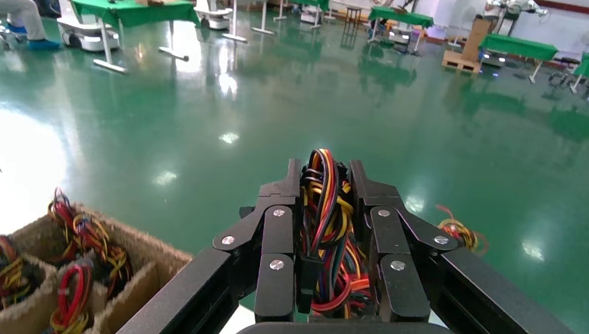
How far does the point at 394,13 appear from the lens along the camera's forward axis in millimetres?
4655

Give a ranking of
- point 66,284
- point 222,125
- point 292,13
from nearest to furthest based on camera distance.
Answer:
point 66,284, point 222,125, point 292,13

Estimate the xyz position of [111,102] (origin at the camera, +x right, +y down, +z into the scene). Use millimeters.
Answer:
(-1429, -508, 2616)

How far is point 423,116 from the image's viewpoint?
9.781 feet

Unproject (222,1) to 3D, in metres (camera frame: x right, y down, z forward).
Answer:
(-1.018, -2.350, 4.689)

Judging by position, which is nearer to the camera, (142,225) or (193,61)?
(142,225)

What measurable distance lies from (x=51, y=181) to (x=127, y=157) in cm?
40.2

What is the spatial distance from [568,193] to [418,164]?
3.405 ft

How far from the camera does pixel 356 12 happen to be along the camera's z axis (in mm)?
5446

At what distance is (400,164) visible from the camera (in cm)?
234.4

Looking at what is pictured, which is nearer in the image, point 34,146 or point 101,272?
point 101,272

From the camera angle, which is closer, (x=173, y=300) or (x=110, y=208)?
(x=173, y=300)

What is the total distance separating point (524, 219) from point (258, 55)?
3.095 m

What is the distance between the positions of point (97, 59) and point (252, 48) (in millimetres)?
1645

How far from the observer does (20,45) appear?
334.9 centimetres

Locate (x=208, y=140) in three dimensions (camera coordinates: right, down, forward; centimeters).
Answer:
(-59.4, -18.1, 229.9)

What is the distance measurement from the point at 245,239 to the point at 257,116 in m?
2.602

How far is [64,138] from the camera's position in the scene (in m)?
2.160

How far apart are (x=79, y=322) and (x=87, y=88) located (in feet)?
9.359

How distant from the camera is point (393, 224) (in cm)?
10.0

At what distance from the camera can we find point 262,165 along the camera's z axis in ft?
6.993

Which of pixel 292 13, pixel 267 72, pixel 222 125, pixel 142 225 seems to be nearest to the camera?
pixel 142 225

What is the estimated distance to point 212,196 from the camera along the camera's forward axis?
185.2cm
